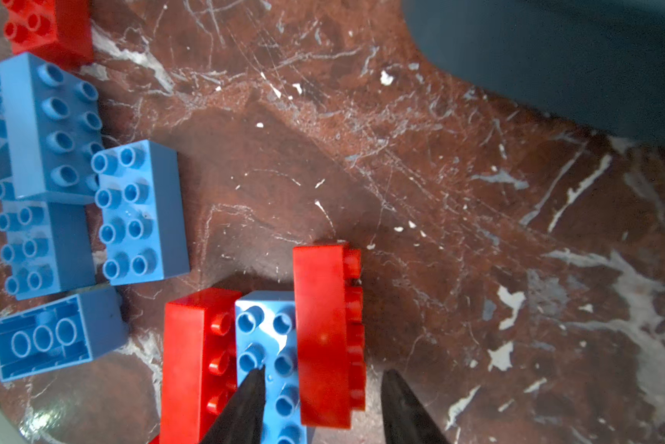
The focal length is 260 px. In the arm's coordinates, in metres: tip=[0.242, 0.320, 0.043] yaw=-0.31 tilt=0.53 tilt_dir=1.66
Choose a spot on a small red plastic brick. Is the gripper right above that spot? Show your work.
Small red plastic brick: pixel (322, 319)
Spot straight below the gripper: (320, 372)
Error right in the image ≈ 0.001 m
Error up in the image ≈ 0.019 m
Image right, in the arm's axes = (cos(yaw), sin(yaw)) = (cos(-0.31), sin(-0.31)) = (0.952, -0.305)
Image up, in the arm's axes = (-sin(yaw), cos(yaw)) = (0.305, 0.952)
Move = error right * image right + error up * image up = 0.001 * (0.952, -0.305) + 0.019 * (0.305, 0.952) = (0.007, 0.018) m
Goal = tip + move = (0.242, 0.320) + (0.007, 0.018) = (0.249, 0.338) m
Distance to move = sqrt(0.007^2 + 0.018^2) = 0.019 m
Lined up (within 0.02 m)? 0.019 < 0.02, so yes
